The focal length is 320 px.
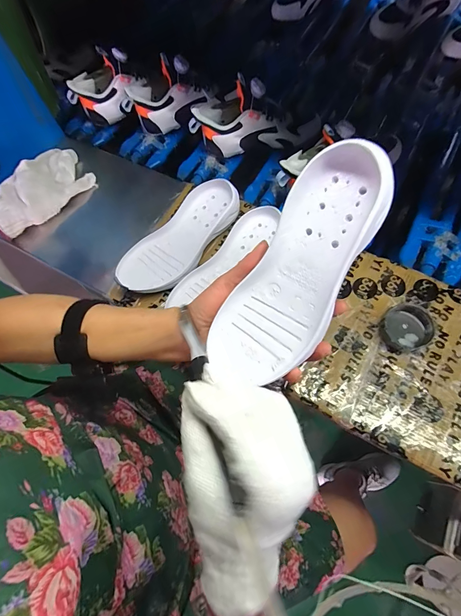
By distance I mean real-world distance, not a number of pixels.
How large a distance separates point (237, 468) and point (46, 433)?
173 millimetres

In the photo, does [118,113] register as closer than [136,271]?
No

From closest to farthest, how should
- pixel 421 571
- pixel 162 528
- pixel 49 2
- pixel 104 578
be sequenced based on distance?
pixel 104 578 → pixel 162 528 → pixel 421 571 → pixel 49 2

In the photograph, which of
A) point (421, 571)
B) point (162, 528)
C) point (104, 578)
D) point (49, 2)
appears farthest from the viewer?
point (49, 2)

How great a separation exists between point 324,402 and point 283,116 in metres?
0.480

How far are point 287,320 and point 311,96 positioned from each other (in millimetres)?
540

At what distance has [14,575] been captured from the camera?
0.170 m

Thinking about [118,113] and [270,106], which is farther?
[118,113]

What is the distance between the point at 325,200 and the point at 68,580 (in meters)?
0.322

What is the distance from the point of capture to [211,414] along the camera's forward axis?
0.202 metres

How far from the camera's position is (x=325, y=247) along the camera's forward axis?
26.8 centimetres

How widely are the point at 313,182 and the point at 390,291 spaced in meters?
0.249

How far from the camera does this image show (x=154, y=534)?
33.7cm

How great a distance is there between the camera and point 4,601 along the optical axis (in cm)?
16.5

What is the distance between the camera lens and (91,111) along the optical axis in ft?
2.079

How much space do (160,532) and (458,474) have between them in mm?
342

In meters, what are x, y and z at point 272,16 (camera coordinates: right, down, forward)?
(0.097, -0.663, 0.733)

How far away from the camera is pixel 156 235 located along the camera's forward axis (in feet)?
1.602

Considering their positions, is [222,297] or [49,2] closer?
[222,297]

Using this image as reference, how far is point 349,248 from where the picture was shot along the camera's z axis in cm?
26.0

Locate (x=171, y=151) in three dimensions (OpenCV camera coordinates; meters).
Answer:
(-0.117, -0.312, 0.640)

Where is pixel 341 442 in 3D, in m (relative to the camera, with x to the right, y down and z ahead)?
(0.359, 0.433, 1.006)

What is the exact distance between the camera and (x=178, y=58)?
55.5cm
